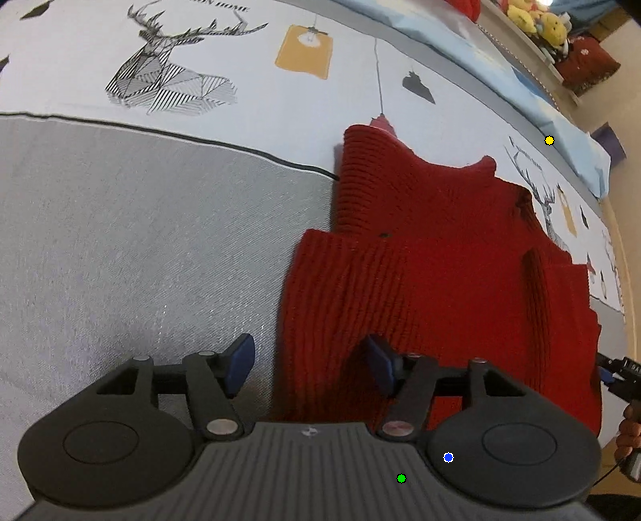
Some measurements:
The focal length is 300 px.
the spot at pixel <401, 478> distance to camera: 4.4 centimeters.
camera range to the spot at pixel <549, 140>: 56.5 centimeters.
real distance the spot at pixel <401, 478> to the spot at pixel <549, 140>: 91.4 centimeters.
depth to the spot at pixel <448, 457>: 4.8 centimeters.
